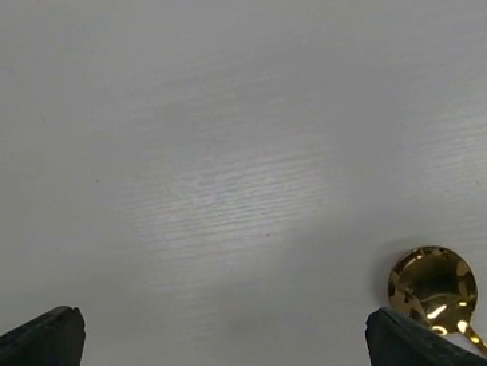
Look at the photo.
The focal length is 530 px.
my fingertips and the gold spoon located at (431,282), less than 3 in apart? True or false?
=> false
